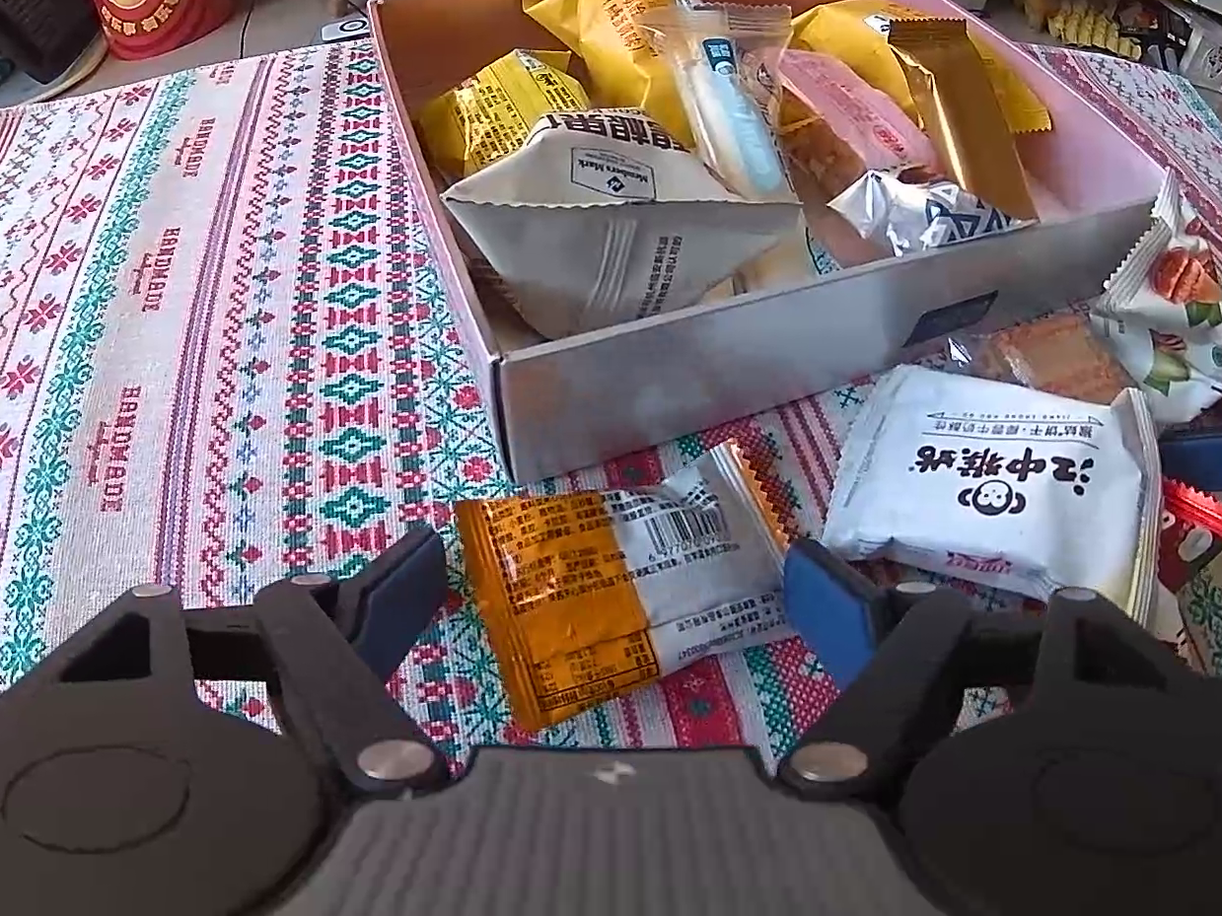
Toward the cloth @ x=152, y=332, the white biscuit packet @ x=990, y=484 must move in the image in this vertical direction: up.
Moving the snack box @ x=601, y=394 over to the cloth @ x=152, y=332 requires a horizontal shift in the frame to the left.
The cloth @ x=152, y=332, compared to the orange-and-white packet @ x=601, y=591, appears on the left side in the image.
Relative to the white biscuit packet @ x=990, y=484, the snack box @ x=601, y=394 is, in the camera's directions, 8 centimetres left, 2 centimetres up and 1 centimetre forward.
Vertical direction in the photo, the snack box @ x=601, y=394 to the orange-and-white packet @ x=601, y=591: down.
